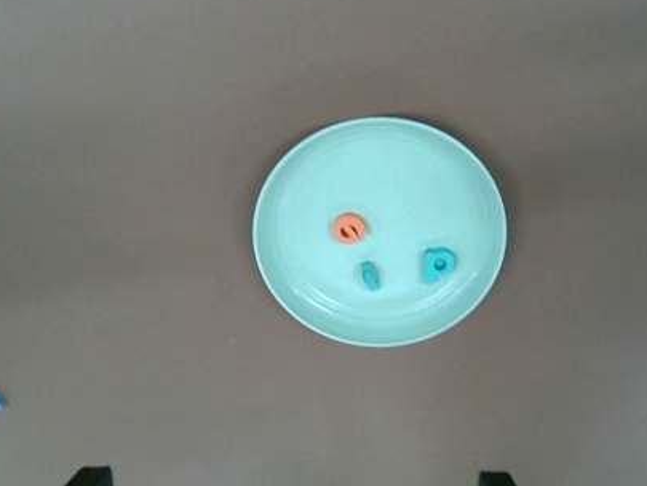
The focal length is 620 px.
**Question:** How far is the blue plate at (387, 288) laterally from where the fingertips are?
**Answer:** right by 2.1in

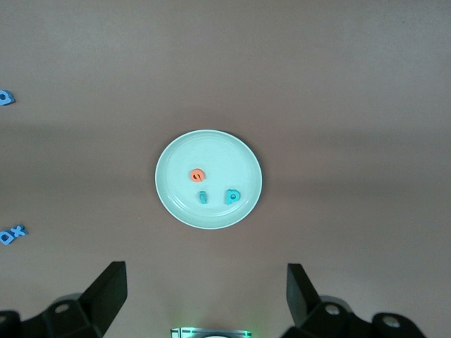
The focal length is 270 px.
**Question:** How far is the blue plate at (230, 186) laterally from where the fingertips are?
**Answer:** right by 0.8in

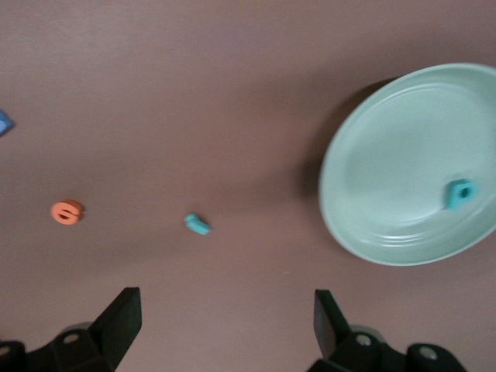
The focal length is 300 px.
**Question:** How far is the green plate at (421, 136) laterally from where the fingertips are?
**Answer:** right by 6.8in

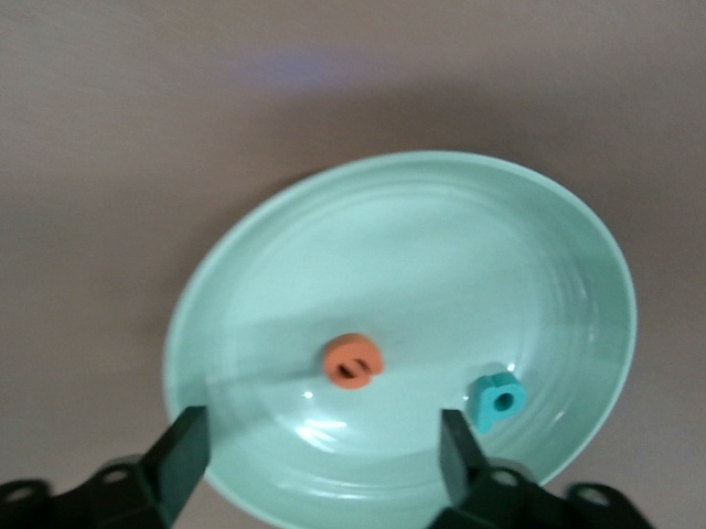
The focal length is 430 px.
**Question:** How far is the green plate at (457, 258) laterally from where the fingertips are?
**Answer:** right by 2.1in

